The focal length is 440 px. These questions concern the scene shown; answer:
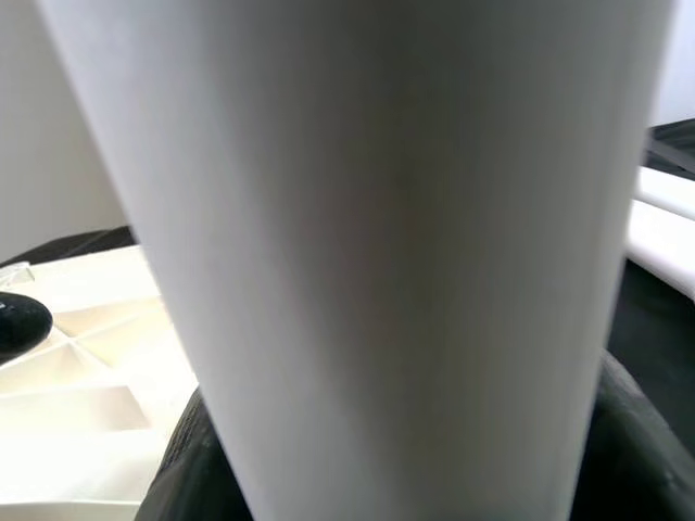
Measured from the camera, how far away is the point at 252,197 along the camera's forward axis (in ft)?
0.16

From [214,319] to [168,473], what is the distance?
2.4cm

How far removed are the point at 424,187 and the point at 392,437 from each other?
1.33 inches

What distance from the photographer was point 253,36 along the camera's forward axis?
0.04 meters

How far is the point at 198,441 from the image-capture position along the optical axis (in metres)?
0.06

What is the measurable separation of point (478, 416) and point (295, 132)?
0.04 meters

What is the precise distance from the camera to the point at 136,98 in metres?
0.05

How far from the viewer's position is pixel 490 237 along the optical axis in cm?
4.8

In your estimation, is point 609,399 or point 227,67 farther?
point 609,399

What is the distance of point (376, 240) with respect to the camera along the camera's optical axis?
0.156ft

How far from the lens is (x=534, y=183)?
4.8cm

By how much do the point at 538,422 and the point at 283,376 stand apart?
0.04 metres

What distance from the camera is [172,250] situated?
5.5 cm

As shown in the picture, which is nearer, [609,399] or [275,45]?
[275,45]

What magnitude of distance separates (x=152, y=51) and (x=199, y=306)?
0.099 ft

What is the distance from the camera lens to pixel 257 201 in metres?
0.05

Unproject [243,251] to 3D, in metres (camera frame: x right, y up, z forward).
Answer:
(-0.012, 0.000, 0.051)

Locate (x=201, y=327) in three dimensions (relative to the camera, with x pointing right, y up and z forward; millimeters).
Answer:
(-20, -10, 59)

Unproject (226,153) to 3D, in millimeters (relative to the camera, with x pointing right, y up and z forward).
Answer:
(-13, 11, 46)
